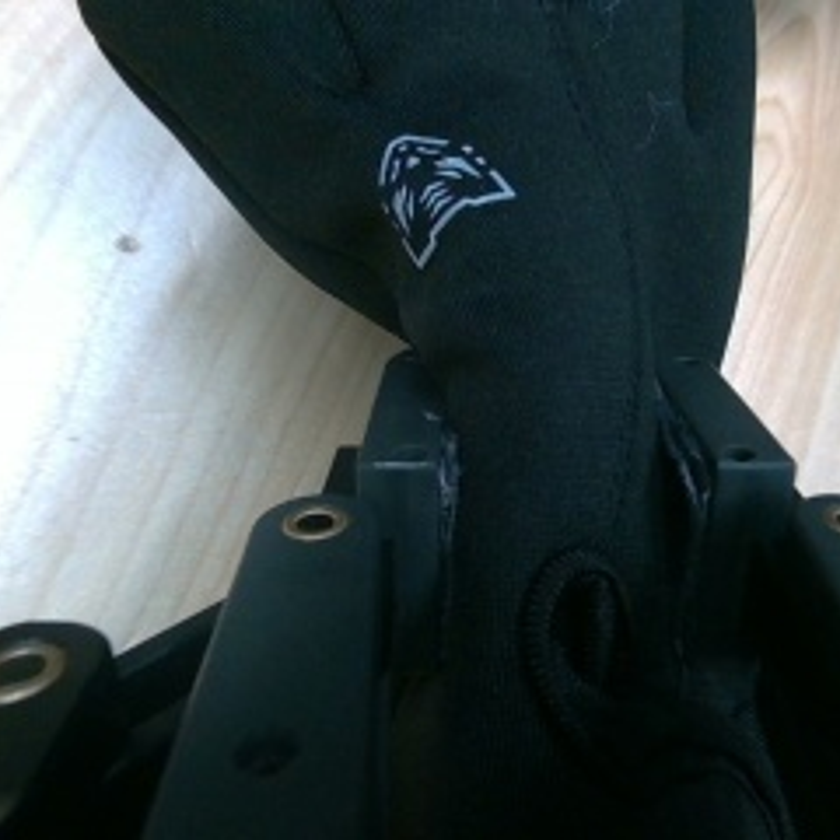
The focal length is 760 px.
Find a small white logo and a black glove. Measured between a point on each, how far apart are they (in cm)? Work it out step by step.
Small white logo: at (435, 180), depth ≈ 9.4 cm
Black glove: at (481, 152), depth ≈ 9.4 cm
Offset across the image ≈ 0.7 cm
Depth offset = 9.4 - 9.4 = 0.0 cm
Distance = sqrt(offset across the image^2 + depth offset^2) = sqrt(0.7^2 + 0.0^2) = 0.7 cm
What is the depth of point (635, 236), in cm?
9.6
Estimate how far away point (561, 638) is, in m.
0.083
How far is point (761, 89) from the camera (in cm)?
21.4
